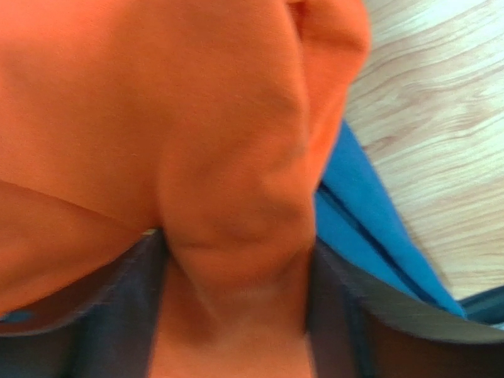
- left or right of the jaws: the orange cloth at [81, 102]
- Left
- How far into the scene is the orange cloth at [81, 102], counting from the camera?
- 13.3 centimetres
